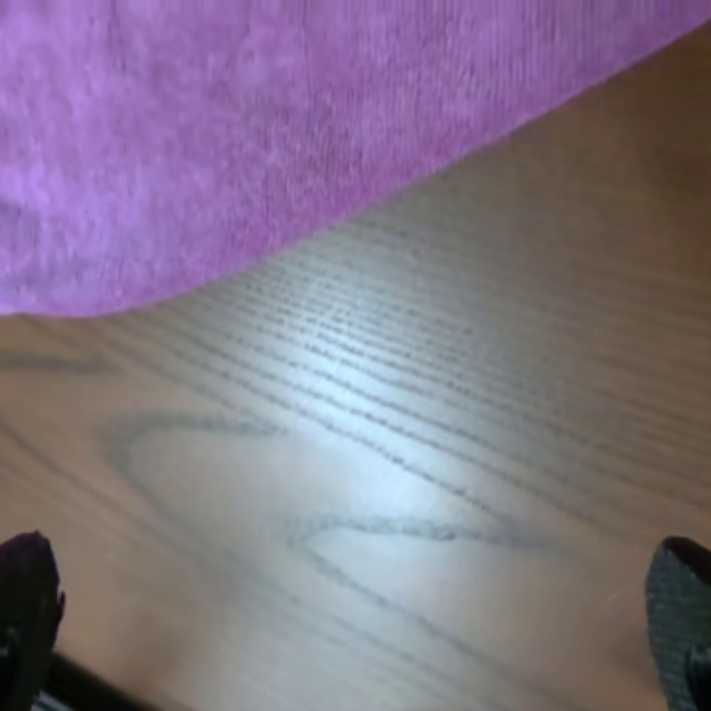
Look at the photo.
The left-right offset of the mauve cloth near (184, 127) with respect to the end effector is 5.8 cm to the left.
Ignoring sideways offset, the mauve cloth near (184, 127) is ahead of the fingertips along the tool axis by 16.7 cm.
